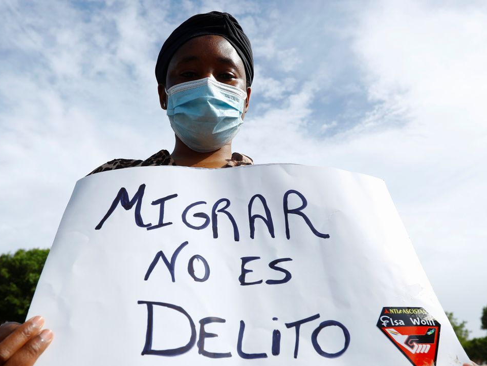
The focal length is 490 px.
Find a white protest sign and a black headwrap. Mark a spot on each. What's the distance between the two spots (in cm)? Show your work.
White protest sign: pixel (237, 284), depth ≈ 57.7 cm
Black headwrap: pixel (207, 29), depth ≈ 80.9 cm
Offset across the image ≈ 39.4 cm
Depth offset = 80.9 - 57.7 = 23.2 cm
Straight-line distance = √(offset across the image² + depth offset²) = √(39.4² + 23.2²) = 45.7 cm
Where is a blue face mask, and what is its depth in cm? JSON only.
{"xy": [205, 113], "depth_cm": 79.2}
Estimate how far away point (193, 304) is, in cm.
55.8
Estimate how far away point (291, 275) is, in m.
0.591
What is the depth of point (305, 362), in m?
0.538
